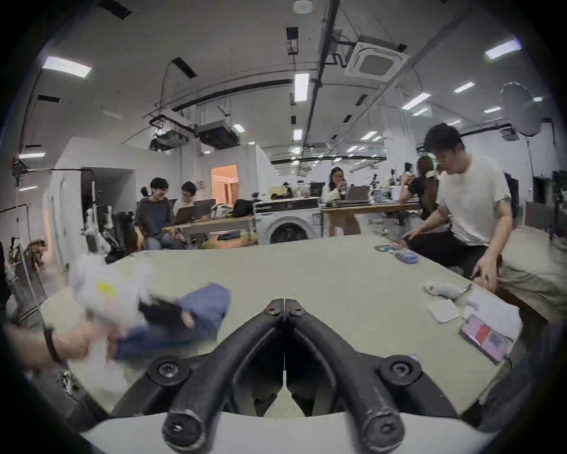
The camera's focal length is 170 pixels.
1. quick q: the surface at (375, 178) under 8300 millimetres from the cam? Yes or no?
Yes.
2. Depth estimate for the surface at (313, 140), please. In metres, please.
7.900 metres.
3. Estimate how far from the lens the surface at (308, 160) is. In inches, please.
320.0 inches.
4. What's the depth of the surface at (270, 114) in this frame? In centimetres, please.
685.6 centimetres.
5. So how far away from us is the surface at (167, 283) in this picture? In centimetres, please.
60.2 centimetres.
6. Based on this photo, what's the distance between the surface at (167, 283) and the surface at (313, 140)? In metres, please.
8.951 metres.
